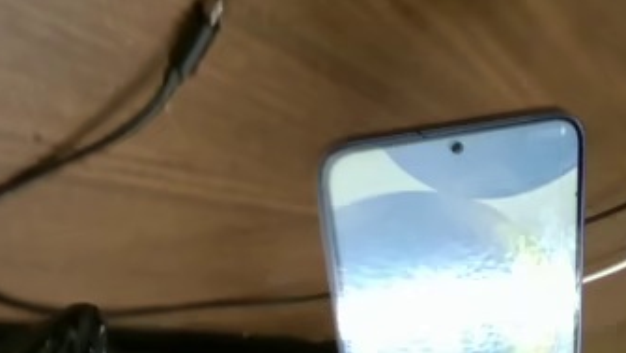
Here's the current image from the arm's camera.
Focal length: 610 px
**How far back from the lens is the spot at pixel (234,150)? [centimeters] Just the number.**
27.0

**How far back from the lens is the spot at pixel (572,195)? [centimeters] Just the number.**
16.8

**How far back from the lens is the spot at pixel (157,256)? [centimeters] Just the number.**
35.5

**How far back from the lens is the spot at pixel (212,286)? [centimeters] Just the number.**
41.0

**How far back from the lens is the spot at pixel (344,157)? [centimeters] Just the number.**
15.8

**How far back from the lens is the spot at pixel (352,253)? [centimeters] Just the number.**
17.0

